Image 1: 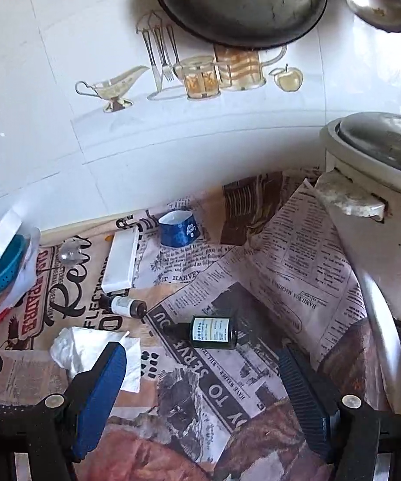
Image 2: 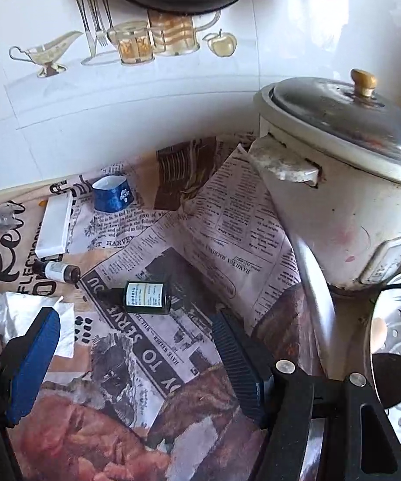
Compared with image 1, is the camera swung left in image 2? no
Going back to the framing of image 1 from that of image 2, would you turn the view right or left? left
